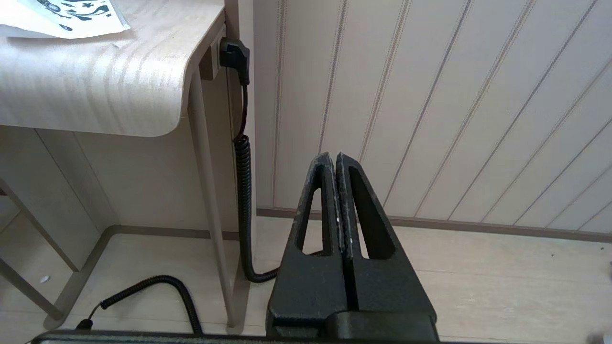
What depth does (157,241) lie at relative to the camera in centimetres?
96.6

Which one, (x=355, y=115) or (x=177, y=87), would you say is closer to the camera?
(x=177, y=87)

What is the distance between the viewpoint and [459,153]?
83.8 cm

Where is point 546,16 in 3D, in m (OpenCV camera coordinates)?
(0.471, -0.309, 0.595)

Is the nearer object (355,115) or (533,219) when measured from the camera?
(355,115)

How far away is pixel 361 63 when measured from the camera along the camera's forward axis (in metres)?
0.695

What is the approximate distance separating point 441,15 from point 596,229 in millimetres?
939

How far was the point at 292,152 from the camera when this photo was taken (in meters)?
0.884

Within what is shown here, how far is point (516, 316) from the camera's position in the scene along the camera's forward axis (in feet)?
2.771

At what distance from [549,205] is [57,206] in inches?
54.55

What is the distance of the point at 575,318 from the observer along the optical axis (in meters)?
0.845

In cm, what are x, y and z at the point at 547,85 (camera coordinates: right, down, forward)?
(54.5, -20.0, 68.6)

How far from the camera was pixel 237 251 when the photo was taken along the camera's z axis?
93.5 centimetres

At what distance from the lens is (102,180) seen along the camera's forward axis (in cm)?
83.8

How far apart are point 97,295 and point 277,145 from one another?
0.647 m

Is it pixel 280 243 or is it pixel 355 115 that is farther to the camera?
pixel 280 243

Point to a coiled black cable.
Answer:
(244, 191)

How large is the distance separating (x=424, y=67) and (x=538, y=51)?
23.0 centimetres
